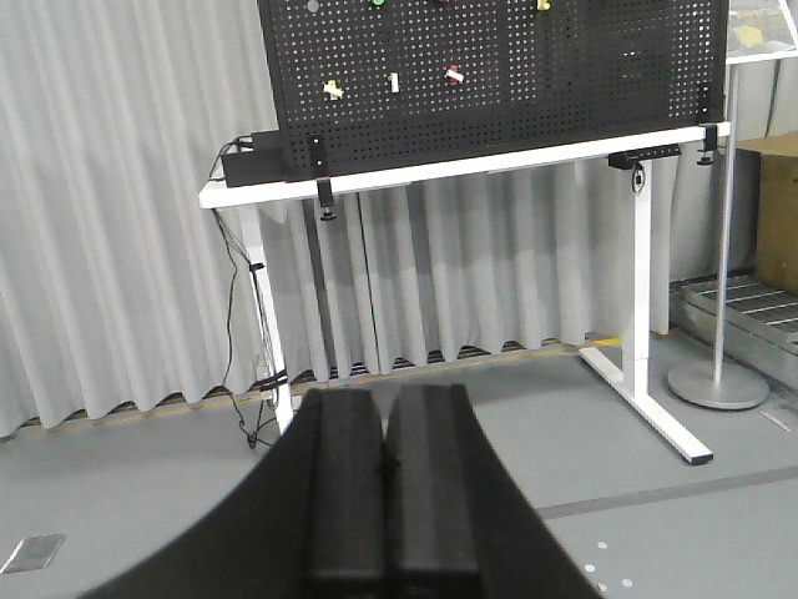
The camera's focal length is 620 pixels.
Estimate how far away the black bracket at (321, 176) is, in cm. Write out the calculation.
True span ≈ 17.8 cm
Edges: (315, 133), (329, 220)
Span in the image = √((329 - 315)² + (220 - 133)²) = 88 px
Distance from the camera = focal length × true span / span in the image = 620 × 17.8 / 88 = 125.4 cm
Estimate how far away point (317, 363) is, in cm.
214.5
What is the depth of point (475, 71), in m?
1.270
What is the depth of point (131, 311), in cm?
202.1
